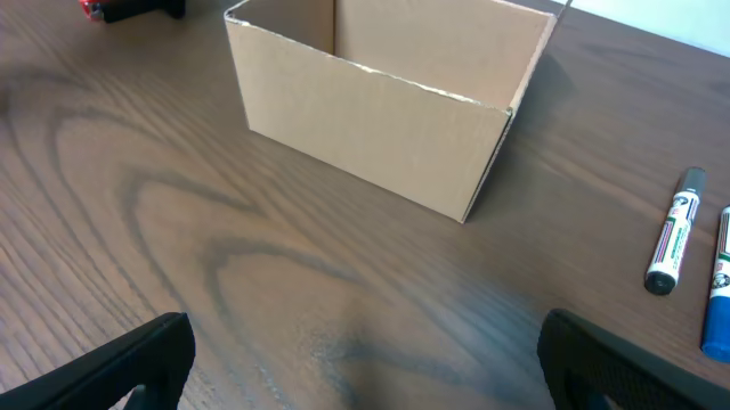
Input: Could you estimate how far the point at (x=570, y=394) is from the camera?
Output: Approximately 3.2 inches
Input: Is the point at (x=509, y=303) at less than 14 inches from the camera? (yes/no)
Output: Yes
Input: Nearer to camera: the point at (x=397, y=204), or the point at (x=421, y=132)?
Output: The point at (x=421, y=132)
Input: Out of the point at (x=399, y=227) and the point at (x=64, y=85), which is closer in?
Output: The point at (x=399, y=227)
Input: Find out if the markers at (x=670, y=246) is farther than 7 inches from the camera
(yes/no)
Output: Yes
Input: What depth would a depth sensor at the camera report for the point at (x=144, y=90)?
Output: Approximately 13.4 inches
